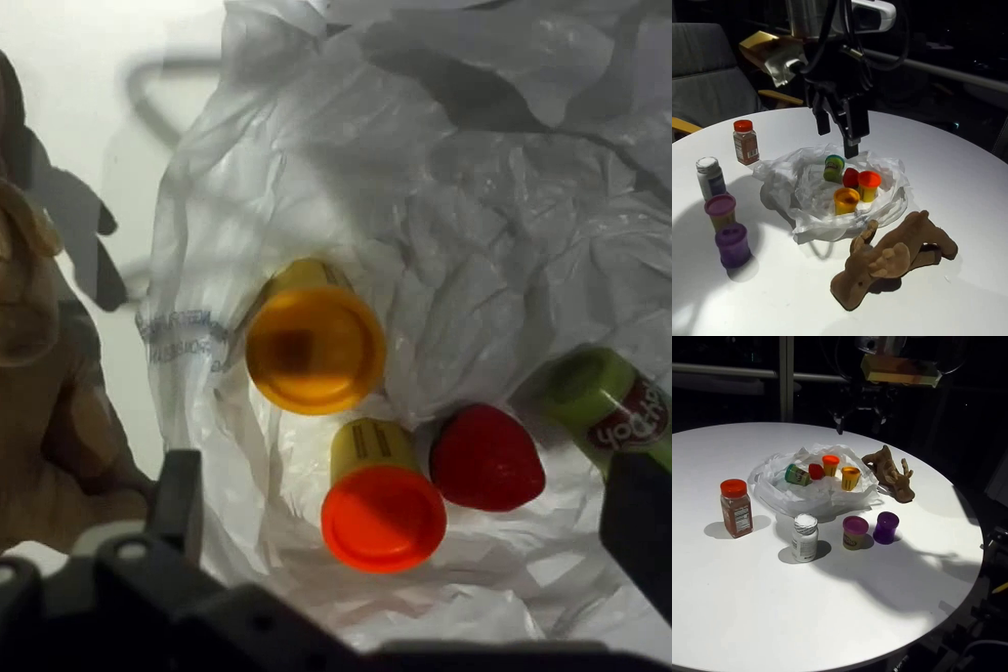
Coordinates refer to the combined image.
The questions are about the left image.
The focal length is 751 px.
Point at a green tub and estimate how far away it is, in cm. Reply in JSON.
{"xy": [621, 411], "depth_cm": 29.8}
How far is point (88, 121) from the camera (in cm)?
28.8
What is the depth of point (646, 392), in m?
0.30
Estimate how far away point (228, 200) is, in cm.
26.4
